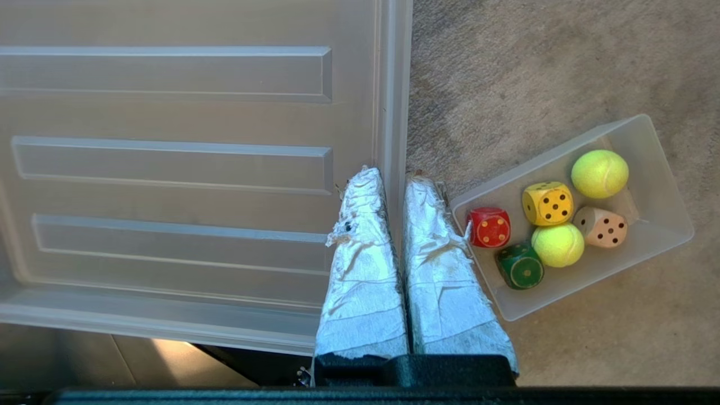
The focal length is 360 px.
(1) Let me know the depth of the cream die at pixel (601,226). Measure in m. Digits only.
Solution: 0.471
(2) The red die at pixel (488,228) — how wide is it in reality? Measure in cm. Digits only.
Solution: 5.1
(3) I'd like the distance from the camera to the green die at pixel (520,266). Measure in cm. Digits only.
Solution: 48.6
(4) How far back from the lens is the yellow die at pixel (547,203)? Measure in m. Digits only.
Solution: 0.469
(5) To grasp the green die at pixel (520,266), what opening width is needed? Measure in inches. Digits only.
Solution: 2.1
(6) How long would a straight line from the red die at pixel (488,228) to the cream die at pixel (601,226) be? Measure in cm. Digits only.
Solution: 14.7
